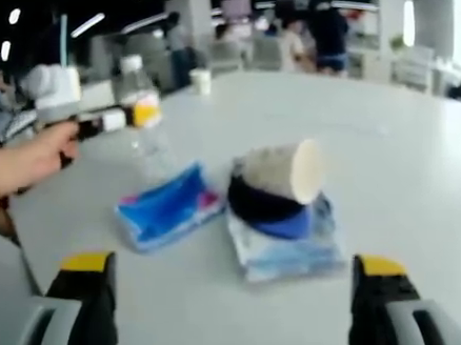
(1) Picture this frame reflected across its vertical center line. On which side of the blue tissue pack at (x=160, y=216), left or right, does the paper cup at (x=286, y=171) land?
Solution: Left.
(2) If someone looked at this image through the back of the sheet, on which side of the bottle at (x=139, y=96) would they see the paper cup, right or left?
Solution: Left.
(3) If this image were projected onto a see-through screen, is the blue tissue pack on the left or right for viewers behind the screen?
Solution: Right.
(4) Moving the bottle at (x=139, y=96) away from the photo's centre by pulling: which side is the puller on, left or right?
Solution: Left.
